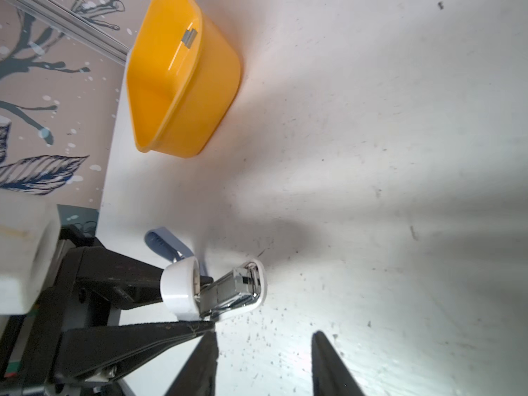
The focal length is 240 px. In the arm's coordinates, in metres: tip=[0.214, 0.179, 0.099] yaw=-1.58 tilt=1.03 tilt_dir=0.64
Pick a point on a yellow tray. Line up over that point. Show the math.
Yellow tray: pixel (195, 93)
Going straight down, the gripper lands at: (353, 318)
Offset right in the picture ≈ -0.118 m
Offset up in the picture ≈ 0.196 m
Picture right, in the arm's axes = (cos(yaw), sin(yaw)) = (cos(-1.58), sin(-1.58)) = (-0.009, -1.000)
Picture up, in the arm's axes = (-sin(yaw), cos(yaw)) = (1.000, -0.009)
Move = offset right × picture right + offset up × picture up = -0.118 × (-0.009, -1.000) + 0.196 × (1.000, -0.009) = (0.197, 0.116) m
New position = tip + move = (0.214, 0.179) + (0.197, 0.116) = (0.411, 0.295) m
Distance to move = √(0.197² + 0.116²) = 0.229 m
Lined up to begin with (within 0.02 m)? 0.229 ≥ 0.02, so no
